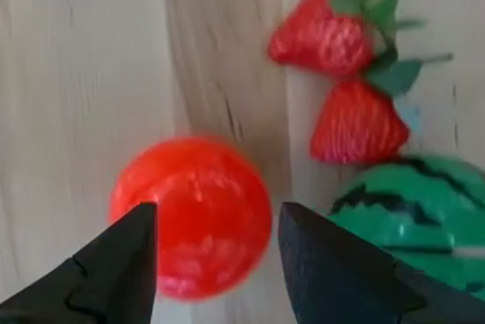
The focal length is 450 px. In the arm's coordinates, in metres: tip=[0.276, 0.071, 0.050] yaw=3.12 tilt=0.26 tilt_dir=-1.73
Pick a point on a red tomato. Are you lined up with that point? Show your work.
Red tomato: at (191, 176)
Going straight down, the gripper lands at: (216, 201)
Offset right in the picture ≈ -0.008 m
Offset up in the picture ≈ 0.008 m
Picture right, in the arm's axes = (cos(yaw), sin(yaw)) = (cos(3.12), sin(3.12)) = (-1.000, 0.022)
Picture up, in the arm's axes = (-sin(yaw), cos(yaw)) = (-0.022, -1.000)
Move = offset right · picture right + offset up · picture up = -0.008 · (-1.000, 0.022) + 0.008 · (-0.022, -1.000) = (0.008, -0.008) m
New position = tip + move = (0.276, 0.071) + (0.008, -0.008) = (0.284, 0.063) m
Length of the move = √(0.008² + (-0.008)²) = 0.011 m
Lined up (within 0.02 m)? 0.011 < 0.02, so yes
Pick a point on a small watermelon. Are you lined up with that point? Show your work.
Small watermelon: at (422, 205)
Going straight down, the gripper lands at: (216, 201)
Offset right in the picture ≈ 0.062 m
Offset up in the picture ≈ 0.000 m
Picture right, in the arm's axes = (cos(yaw), sin(yaw)) = (cos(3.12), sin(3.12)) = (-1.000, 0.022)
Picture up, in the arm's axes = (-sin(yaw), cos(yaw)) = (-0.022, -1.000)
Move = offset right · picture right + offset up · picture up = 0.062 · (-1.000, 0.022) + 0.000 · (-0.022, -1.000) = (-0.062, 0.001) m
New position = tip + move = (0.276, 0.071) + (-0.062, 0.001) = (0.214, 0.072) m
Length of the move = √((-0.062)² + 0.001²) = 0.062 m
Lined up (within 0.02 m)? 0.062 ≥ 0.02, so no
